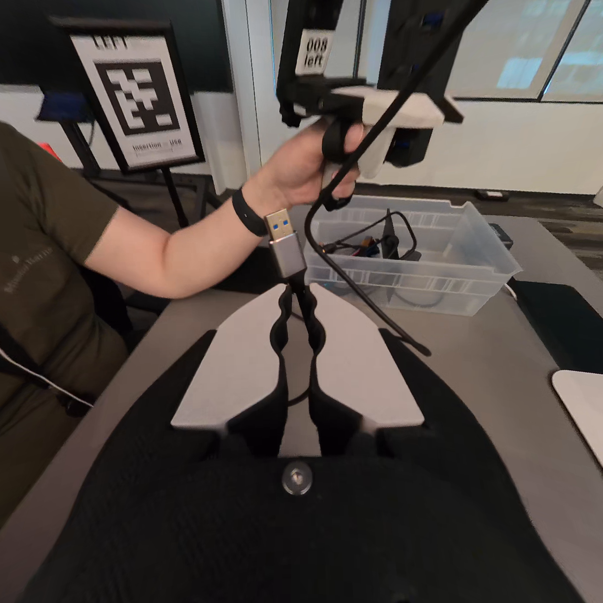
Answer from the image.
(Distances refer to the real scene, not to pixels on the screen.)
Straight-line distance, the point at (x=527, y=361) to the point at (x=62, y=479): 556 millimetres.
Depth comparison of the point at (x=62, y=479) and the point at (x=472, y=275): the farther is the point at (x=472, y=275).
From the viewpoint, the point at (x=143, y=176) is farther than the point at (x=527, y=361) by approximately 1212 millimetres.
The point at (x=33, y=349) has a depth from the camera of 313 millimetres.
